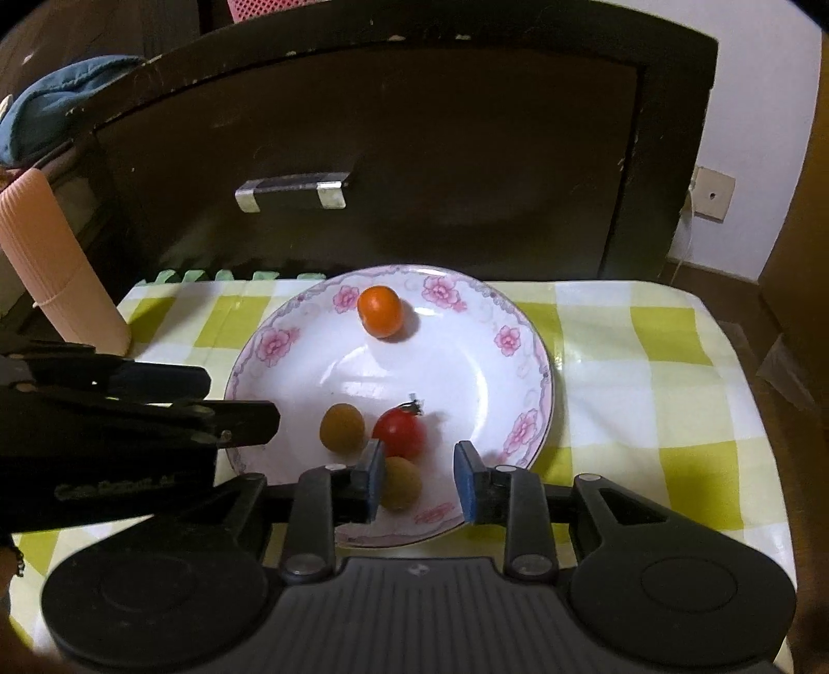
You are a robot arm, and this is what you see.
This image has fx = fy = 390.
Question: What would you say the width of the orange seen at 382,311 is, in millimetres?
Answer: Roughly 28 mm.

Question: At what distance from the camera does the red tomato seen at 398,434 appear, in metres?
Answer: About 0.187 m from the camera.

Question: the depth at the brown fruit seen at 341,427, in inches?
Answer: The camera is 7.7 in from the brown fruit seen at 341,427.

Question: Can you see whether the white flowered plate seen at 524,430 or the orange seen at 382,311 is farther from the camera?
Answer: I think the orange.

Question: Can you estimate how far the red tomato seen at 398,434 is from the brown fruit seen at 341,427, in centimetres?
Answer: About 3.1 cm apart.

